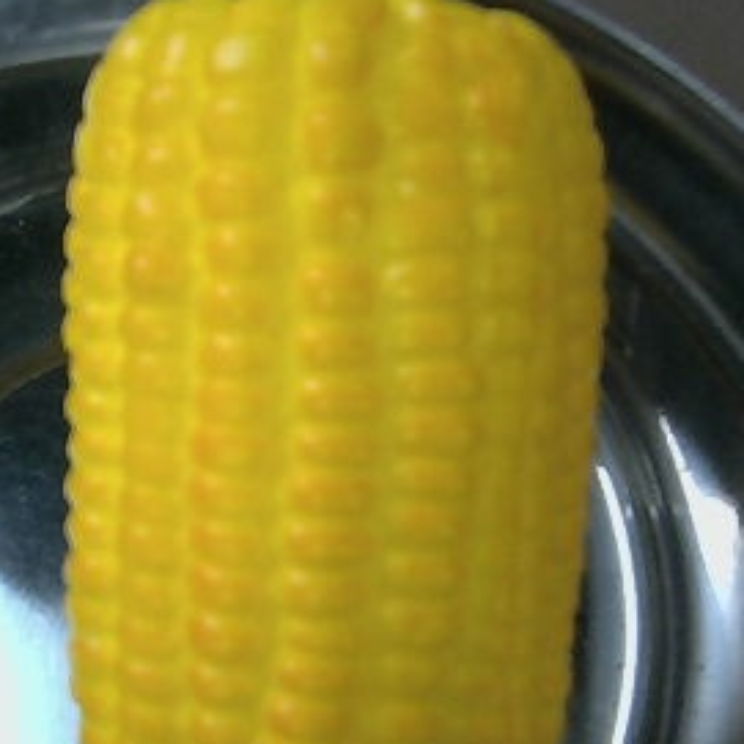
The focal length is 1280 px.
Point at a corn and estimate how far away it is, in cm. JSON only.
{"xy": [339, 199], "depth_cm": 11.1}
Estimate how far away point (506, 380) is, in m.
0.116
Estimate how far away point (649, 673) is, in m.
0.226
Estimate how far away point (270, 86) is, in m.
0.112
